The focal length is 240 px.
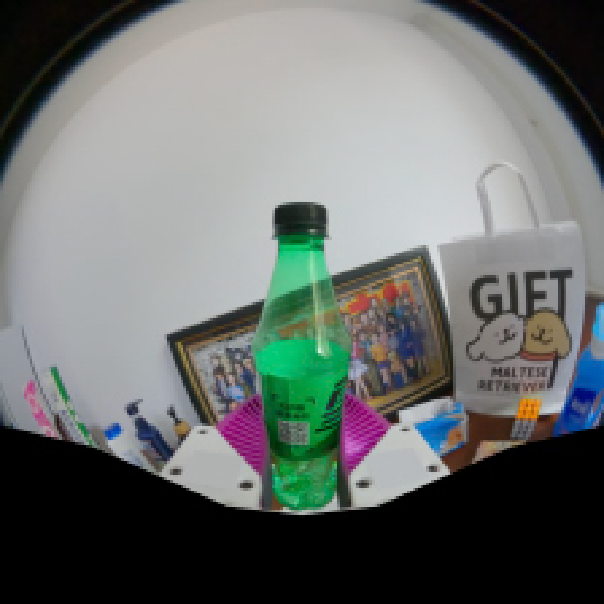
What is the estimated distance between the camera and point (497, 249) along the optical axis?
0.261 meters

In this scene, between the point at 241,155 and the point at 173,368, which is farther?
the point at 173,368

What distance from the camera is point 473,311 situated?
0.328 meters

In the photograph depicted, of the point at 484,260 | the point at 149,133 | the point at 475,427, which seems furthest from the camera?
the point at 149,133

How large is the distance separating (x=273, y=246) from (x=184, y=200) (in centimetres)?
26.2

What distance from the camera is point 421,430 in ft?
1.032

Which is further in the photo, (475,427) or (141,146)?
(141,146)

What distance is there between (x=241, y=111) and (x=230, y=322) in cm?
57.6

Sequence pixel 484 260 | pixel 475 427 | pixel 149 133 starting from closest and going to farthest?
pixel 484 260
pixel 475 427
pixel 149 133

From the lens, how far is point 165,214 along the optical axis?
49.6 centimetres

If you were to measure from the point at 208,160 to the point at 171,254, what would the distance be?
10.27 inches

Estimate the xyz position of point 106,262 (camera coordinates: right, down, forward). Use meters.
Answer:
(-0.563, -0.110, 0.490)

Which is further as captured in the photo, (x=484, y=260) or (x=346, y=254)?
(x=346, y=254)

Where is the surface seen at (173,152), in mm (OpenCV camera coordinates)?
(-355, -411, 478)

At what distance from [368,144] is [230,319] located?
0.562 m

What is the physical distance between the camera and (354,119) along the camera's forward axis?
1.649 ft

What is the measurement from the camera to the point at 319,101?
492mm

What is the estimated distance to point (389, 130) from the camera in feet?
1.669

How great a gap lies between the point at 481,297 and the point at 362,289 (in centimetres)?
25.1

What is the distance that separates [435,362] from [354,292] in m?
0.263

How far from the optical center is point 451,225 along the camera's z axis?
0.541 m

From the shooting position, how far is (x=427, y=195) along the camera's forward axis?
532mm

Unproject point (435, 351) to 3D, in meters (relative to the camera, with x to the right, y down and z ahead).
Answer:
(0.312, 0.119, 0.482)
